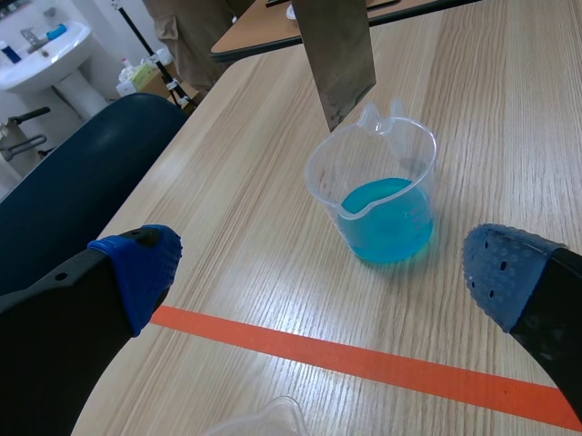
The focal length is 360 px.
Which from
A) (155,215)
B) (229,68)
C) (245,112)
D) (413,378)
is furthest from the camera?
(229,68)

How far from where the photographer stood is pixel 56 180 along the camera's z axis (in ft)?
1.777

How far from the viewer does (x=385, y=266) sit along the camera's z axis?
29.0 centimetres

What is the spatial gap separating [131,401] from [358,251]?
0.230 meters

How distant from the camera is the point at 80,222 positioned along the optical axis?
1.808ft

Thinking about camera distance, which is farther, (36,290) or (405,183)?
(405,183)

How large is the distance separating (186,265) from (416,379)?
0.252 meters

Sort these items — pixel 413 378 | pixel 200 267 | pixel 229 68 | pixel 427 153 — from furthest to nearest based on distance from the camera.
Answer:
pixel 229 68
pixel 200 267
pixel 427 153
pixel 413 378

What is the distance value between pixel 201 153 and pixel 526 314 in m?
0.499

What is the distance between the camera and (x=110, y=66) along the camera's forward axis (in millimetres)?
2141

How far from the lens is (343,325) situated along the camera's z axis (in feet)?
0.894

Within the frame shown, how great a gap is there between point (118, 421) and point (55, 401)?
0.274 metres

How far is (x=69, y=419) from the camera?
0.236ft

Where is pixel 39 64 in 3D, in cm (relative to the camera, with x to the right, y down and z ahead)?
(-136.2, -86.1, 189.7)

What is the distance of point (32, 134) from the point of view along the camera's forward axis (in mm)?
2104

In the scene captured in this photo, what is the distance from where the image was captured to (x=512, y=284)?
0.280ft

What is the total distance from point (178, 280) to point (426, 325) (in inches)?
9.67

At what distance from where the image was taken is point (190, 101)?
1908 mm

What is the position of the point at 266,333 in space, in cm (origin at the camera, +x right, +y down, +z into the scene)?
(-2.2, 8.9, 29.3)

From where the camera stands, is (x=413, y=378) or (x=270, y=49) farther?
(x=270, y=49)

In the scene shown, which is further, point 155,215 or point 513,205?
point 155,215

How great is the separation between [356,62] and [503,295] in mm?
153

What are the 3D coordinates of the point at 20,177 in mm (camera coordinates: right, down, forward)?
(-1349, -236, 1747)
